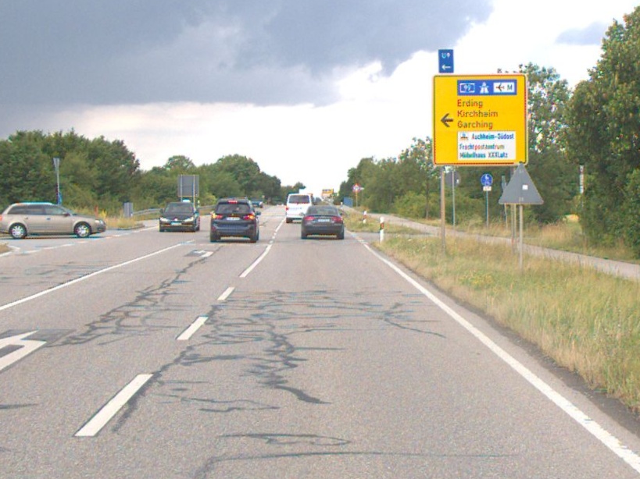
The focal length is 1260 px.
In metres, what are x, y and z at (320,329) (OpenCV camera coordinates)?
(0.00, 1.03, 15.15)

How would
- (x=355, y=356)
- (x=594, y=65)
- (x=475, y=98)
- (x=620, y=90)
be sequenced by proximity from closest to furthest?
1. (x=355, y=356)
2. (x=475, y=98)
3. (x=620, y=90)
4. (x=594, y=65)

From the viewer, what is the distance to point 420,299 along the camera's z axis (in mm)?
19744

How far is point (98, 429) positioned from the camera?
27.9 feet

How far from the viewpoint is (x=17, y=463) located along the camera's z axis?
741 centimetres

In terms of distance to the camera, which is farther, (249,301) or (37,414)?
(249,301)

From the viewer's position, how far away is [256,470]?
729 centimetres

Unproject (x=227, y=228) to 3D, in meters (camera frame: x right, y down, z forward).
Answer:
(-3.51, -0.38, 48.28)

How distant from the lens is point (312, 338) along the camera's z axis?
1419cm

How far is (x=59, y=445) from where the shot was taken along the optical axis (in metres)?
7.97

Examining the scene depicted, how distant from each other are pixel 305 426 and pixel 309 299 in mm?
11159

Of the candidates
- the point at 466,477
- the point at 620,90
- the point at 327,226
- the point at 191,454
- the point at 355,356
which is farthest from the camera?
the point at 327,226

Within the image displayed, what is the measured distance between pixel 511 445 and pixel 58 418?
317 centimetres

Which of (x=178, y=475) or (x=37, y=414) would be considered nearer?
(x=178, y=475)

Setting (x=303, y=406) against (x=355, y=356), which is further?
(x=355, y=356)

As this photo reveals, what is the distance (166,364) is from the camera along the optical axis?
12.0 meters

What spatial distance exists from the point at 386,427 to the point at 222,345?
205 inches

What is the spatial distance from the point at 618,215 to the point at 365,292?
81.0 feet

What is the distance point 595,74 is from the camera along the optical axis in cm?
4281

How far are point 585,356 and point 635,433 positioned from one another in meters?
3.03

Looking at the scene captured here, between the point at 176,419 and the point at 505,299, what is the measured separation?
921cm

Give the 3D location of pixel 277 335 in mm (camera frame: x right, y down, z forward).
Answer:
(-496, 1060, 14705)

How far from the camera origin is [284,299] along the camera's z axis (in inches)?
778
